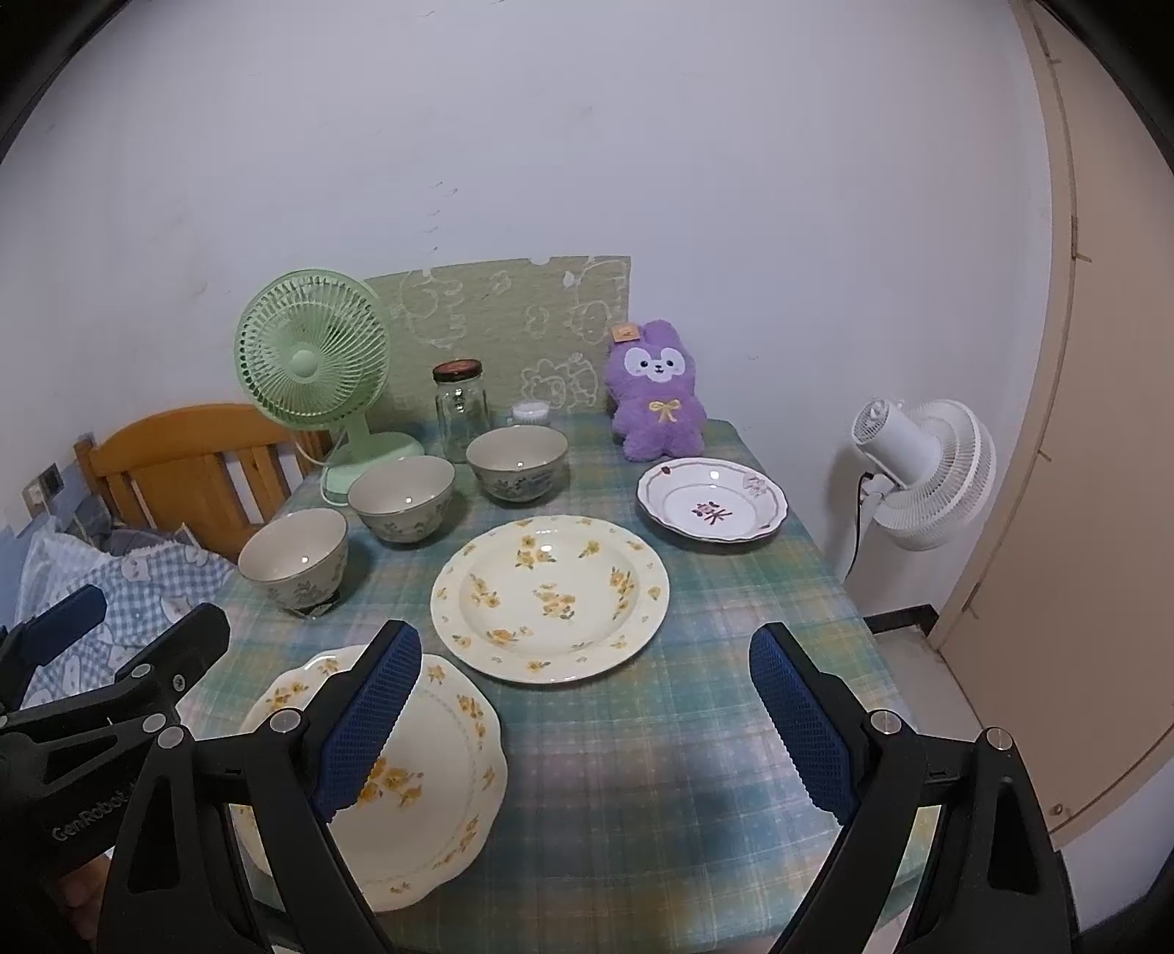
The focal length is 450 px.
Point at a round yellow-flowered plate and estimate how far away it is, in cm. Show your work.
Pixel: (544, 597)
Edges: (431, 599), (668, 599)
Size in pixels = 668 - 431 = 237 px
True size ~ 20.3 cm
Distance = focal length * true size / size in pixels = 450 * 20.3 / 237 = 38.5 cm
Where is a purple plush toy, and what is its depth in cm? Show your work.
Pixel: (650, 376)
Edges: (613, 398), (694, 384)
Size in pixels = sqrt((694 - 613)**2 + (398 - 384)**2) = 82 px
True size ~ 12.1 cm
Distance = focal length * true size / size in pixels = 450 * 12.1 / 82 = 66.4 cm
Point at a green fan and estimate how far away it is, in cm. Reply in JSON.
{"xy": [315, 336], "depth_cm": 43.4}
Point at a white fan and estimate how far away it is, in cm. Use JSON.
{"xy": [931, 452], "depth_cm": 59.4}
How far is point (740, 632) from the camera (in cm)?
37.0
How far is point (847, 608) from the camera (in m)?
0.381
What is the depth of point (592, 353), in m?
0.708
